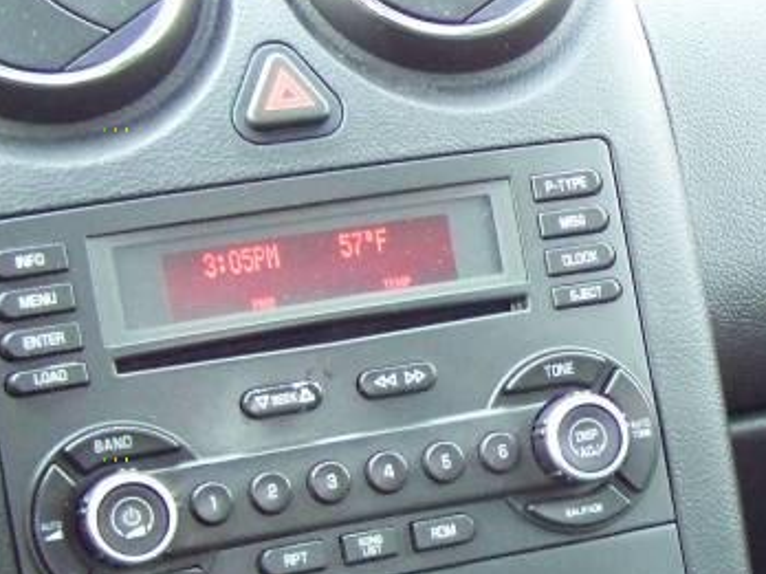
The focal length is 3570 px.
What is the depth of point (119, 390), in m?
1.117
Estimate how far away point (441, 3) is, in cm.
116.6
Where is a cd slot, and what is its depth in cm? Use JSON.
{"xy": [313, 335], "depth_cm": 114.6}
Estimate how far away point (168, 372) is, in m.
1.123
